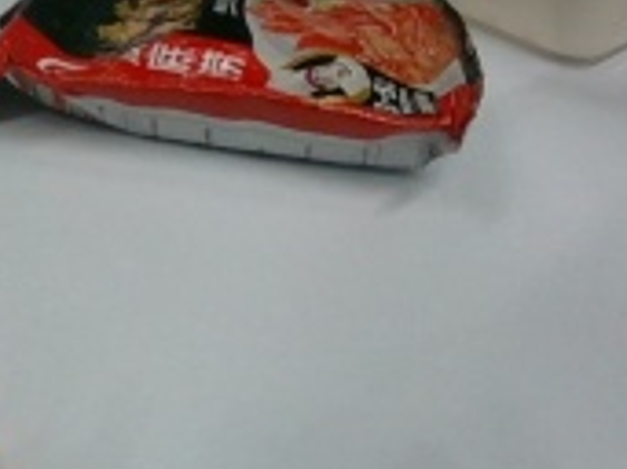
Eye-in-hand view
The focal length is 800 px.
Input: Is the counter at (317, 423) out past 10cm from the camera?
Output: yes
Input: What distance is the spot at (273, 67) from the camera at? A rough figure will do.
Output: 32cm
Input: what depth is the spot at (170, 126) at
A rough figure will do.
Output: 31cm
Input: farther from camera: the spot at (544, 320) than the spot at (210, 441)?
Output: yes
